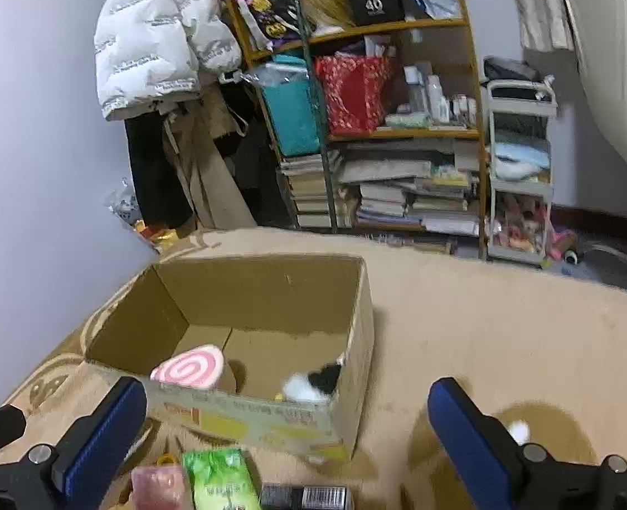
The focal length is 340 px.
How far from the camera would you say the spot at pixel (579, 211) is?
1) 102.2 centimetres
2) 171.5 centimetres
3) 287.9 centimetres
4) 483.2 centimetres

1

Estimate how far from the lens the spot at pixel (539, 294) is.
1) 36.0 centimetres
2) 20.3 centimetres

1

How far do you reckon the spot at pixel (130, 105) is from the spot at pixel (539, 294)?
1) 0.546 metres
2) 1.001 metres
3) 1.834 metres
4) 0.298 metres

2

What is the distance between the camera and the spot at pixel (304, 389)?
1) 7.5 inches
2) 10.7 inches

2

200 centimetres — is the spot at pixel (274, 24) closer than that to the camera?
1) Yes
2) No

1

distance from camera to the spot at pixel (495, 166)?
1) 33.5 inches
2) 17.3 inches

1

